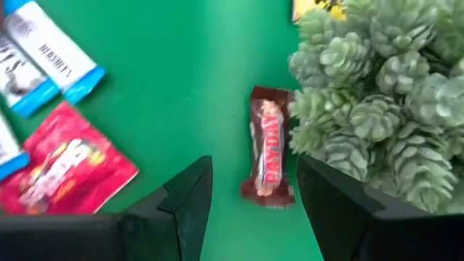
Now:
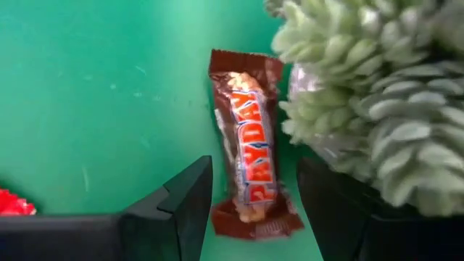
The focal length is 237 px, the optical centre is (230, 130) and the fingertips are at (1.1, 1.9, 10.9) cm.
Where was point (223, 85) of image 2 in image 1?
[258, 108]
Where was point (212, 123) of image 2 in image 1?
[247, 131]
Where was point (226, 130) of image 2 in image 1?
[256, 137]
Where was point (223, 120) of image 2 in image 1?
[255, 131]
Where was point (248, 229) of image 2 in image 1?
[261, 200]
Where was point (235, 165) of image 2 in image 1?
[258, 159]
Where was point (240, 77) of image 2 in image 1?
[269, 105]
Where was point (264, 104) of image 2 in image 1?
[281, 123]
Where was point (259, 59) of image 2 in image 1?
[284, 93]
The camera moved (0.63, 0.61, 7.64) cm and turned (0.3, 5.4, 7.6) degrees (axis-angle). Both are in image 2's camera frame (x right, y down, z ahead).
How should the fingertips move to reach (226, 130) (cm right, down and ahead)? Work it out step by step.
In image 1: (256, 137)
Lens distortion: small, but the shift is too small to rely on once the turn is undone
Depth: about 11.9 cm
Right of the camera = (x - centre x) * depth / focal length = (226 - 230) * 11.9 / 237 = -0.2 cm
Down from the camera = (y - centre y) * depth / focal length = (130 - 130) * 11.9 / 237 = 0.0 cm
Offset = (right, down, depth) - fingertips = (-0.2, 0.0, 11.9) - (1.1, 1.9, 10.9) = (-1.3, -1.9, 1.0) cm
Between the fingers? no
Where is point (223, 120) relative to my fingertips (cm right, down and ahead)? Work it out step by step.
In image 1: (255, 131)
Lens distortion: small, but the shift is too small to rely on once the turn is undone
Depth: about 12.1 cm
Right of the camera = (x - centre x) * depth / focal length = (223 - 230) * 12.1 / 237 = -0.4 cm
Down from the camera = (y - centre y) * depth / focal length = (120 - 130) * 12.1 / 237 = -0.5 cm
Offset = (right, down, depth) - fingertips = (-0.4, -0.5, 12.1) - (1.1, 1.9, 10.9) = (-1.5, -2.4, 1.2) cm
Between the fingers? no
